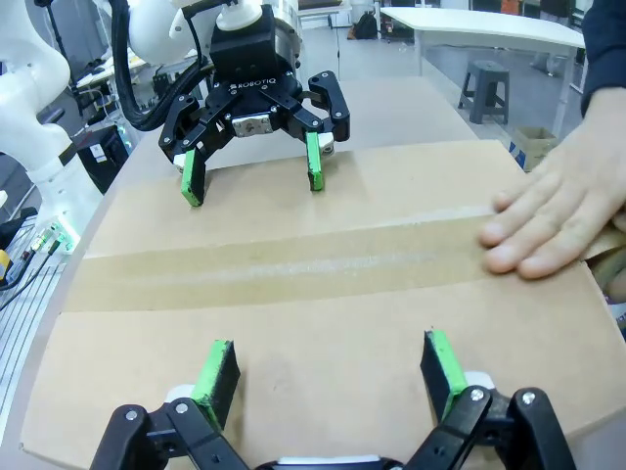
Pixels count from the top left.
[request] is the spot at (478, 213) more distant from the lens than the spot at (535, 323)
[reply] yes
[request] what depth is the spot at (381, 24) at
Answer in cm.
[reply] 388.5 cm
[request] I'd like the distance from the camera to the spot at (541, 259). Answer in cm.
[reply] 17.0 cm
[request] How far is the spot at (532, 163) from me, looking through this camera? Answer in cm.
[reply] 171.6 cm
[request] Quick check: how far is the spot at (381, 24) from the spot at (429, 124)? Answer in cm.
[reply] 430.8 cm
